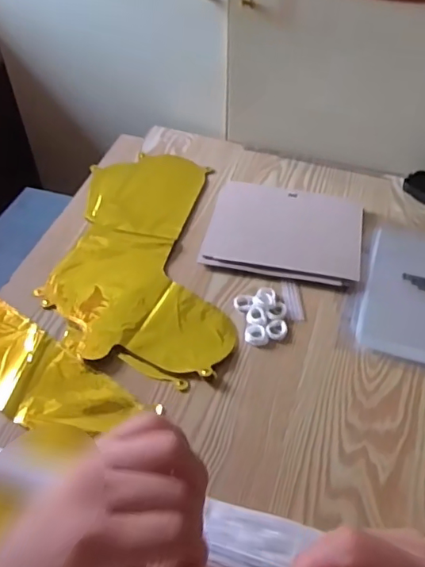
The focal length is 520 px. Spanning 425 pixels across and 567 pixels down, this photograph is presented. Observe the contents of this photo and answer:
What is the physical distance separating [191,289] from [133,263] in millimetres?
90

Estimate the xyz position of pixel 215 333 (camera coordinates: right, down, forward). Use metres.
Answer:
(0.003, 0.061, 0.636)

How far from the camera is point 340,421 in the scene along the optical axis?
563 millimetres

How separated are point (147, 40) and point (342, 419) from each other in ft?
3.414

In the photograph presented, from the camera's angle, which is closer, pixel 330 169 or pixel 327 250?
pixel 327 250

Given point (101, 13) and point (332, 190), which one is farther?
point (101, 13)

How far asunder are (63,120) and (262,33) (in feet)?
1.974

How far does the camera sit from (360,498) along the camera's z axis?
0.506 m

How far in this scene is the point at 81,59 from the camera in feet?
3.844

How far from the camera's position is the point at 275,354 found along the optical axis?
62.3cm

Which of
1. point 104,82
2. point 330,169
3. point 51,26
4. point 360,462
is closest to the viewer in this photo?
point 360,462

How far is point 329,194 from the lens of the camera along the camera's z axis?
82.6 centimetres

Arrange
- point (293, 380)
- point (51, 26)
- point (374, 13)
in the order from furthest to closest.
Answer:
point (51, 26) → point (374, 13) → point (293, 380)

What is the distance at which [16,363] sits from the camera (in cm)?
60.7

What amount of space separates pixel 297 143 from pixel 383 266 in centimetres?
28.2

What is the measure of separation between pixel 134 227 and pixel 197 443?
0.343 m

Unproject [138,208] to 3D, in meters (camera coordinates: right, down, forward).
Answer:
(-0.112, -0.112, 0.788)

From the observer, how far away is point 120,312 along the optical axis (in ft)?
2.155

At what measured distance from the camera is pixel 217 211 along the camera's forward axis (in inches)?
30.97

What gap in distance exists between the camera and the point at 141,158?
0.885 metres

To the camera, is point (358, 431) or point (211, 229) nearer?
point (358, 431)

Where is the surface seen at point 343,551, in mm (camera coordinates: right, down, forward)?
(50, 101, 193)

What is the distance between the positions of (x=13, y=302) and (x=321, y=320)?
0.398 m
